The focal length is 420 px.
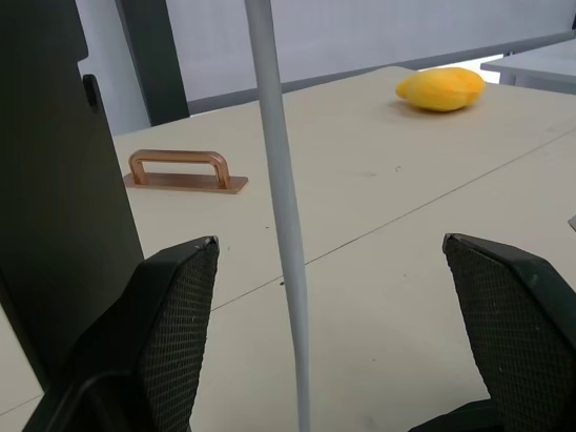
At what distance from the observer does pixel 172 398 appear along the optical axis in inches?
2.66

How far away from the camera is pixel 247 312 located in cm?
23.8

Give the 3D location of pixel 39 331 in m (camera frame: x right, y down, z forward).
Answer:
(-0.036, 0.017, 0.061)

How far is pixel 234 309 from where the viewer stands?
240mm

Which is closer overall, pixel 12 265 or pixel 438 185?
pixel 12 265

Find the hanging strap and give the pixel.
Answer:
(279, 193)

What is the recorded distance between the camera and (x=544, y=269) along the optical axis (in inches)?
2.68

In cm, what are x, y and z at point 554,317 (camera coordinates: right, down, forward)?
(3.9, 1.5, 5.9)

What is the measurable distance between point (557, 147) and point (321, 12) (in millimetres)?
639

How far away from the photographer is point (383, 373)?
19.2 centimetres

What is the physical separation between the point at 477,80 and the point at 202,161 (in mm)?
364

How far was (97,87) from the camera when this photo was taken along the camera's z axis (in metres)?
0.083

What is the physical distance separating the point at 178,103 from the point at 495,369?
2.494ft

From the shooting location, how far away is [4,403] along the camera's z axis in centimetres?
20.1

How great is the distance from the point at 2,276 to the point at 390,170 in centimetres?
36.6

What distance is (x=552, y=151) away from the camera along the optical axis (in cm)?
40.1

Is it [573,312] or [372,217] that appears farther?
[372,217]

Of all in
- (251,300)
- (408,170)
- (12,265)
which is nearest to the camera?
(12,265)
